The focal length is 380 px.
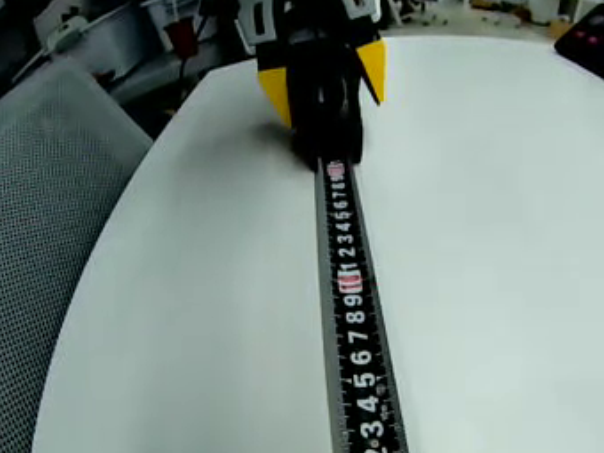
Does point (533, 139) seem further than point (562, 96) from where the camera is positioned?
No

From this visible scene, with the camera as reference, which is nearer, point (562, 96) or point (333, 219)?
point (333, 219)

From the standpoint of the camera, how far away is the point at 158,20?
3.668 feet

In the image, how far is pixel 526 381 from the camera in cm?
12.1

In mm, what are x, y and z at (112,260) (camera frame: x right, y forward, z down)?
(-138, 249, 17)

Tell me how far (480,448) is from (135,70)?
158.6 centimetres

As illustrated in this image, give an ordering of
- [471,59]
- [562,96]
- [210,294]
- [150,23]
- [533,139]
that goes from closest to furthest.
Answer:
[210,294], [533,139], [562,96], [471,59], [150,23]

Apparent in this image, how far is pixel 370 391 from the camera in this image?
0.131 metres

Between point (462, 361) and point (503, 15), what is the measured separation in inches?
190.13

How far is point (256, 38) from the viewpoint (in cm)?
26.8

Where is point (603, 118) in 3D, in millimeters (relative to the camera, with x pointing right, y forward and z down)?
(267, 260, -120)

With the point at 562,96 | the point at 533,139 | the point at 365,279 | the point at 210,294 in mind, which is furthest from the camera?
the point at 562,96

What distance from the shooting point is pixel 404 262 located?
0.595ft

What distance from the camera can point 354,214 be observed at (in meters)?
0.212

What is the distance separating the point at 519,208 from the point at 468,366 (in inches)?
4.25

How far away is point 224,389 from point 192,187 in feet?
0.601

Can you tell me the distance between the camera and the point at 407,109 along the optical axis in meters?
0.303

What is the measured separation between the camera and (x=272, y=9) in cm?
25.5

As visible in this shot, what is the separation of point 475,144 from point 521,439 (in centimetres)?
20.3

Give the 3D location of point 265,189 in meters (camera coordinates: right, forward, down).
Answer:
(-0.026, 0.263, -0.026)

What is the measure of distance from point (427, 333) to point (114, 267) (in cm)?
21.0

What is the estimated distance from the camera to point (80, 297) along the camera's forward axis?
22.9cm

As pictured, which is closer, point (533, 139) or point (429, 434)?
point (429, 434)
